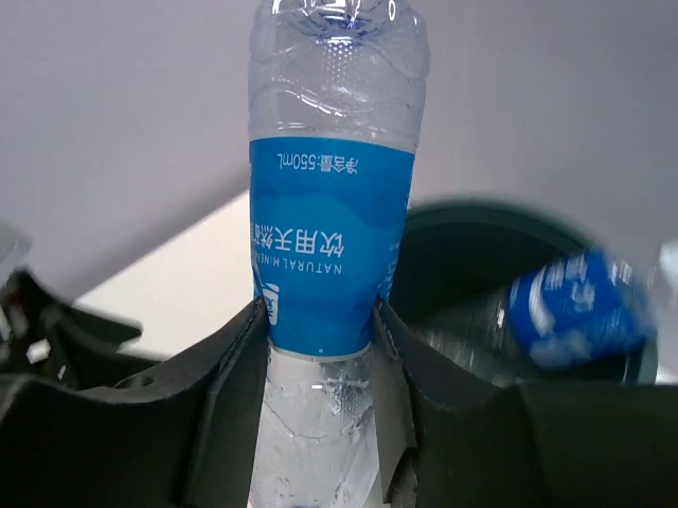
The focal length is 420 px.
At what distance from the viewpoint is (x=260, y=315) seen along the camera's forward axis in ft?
0.399

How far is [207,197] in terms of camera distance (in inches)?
31.68

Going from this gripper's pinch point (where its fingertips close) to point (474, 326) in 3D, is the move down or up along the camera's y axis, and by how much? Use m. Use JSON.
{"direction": "down", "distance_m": 0.033}

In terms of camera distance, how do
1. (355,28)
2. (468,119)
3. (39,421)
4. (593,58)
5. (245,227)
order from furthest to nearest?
(245,227) > (468,119) > (593,58) > (355,28) > (39,421)

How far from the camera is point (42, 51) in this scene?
0.530 meters

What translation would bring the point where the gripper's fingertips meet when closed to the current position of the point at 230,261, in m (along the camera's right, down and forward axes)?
(-0.176, -0.014, 0.543)

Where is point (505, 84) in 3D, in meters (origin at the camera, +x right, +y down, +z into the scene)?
(0.176, -0.187, 0.435)

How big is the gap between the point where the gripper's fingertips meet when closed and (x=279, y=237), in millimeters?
31

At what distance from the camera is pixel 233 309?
2.074ft

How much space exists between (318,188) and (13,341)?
0.947ft

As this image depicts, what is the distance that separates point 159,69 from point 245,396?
66.7 cm

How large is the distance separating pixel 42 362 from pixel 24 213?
0.441 meters

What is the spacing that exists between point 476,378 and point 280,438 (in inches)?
4.27

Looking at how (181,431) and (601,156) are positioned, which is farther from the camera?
(601,156)

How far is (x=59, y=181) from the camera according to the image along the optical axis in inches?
24.61

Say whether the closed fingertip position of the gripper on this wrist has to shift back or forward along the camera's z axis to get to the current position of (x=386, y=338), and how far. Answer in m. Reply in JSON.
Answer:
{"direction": "back", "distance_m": 0.046}

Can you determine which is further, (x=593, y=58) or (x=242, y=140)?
(x=242, y=140)

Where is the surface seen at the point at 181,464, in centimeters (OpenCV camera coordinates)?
(-2.4, 3.1, 6.3)

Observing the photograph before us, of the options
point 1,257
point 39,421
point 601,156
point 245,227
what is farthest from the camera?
point 245,227

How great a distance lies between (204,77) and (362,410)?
666 millimetres

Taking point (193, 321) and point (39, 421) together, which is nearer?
point (39, 421)

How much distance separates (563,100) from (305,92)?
0.365 metres

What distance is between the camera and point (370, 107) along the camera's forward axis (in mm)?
131

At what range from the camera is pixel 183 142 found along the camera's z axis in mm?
716

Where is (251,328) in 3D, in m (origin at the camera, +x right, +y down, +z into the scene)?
(-0.023, 0.018, 0.110)

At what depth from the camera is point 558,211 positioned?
1.563ft

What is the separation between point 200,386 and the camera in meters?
0.071
